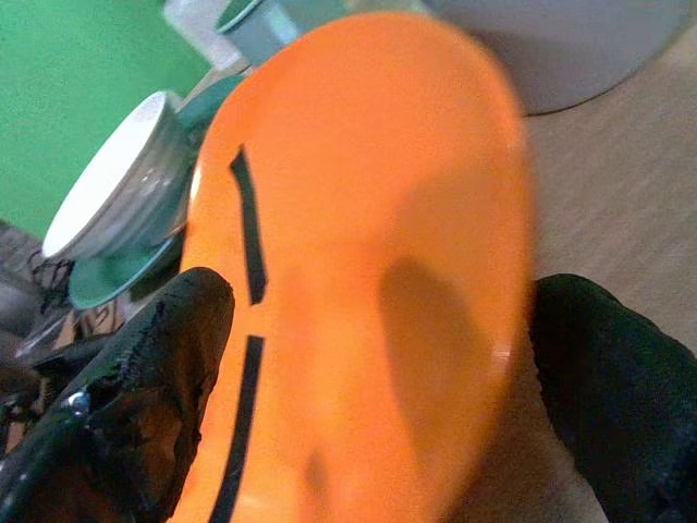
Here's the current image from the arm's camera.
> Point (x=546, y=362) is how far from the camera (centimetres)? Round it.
8 centimeters
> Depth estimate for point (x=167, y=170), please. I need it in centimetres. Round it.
32 centimeters
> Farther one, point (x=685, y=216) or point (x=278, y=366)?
point (x=278, y=366)
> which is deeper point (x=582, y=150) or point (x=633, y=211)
point (x=582, y=150)
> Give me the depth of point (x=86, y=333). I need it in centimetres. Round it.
37 centimeters
